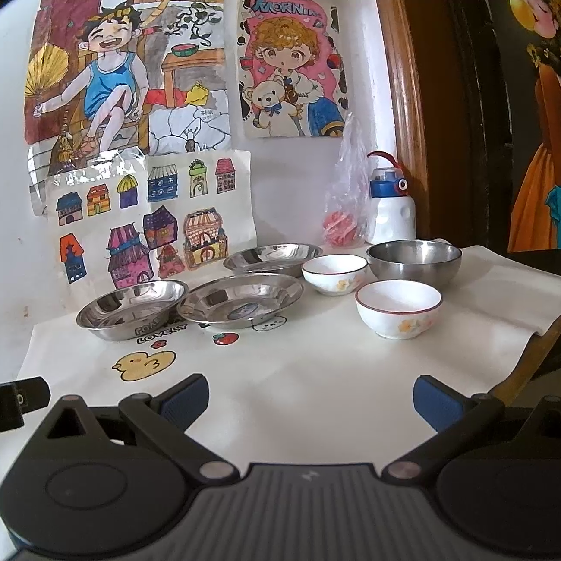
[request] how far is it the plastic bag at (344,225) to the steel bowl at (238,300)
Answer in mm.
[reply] 299 mm
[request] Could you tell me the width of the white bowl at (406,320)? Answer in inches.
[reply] 3.1 in
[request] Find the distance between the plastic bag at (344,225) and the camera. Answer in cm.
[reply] 63.3 cm
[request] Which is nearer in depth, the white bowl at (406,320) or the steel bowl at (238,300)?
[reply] the white bowl
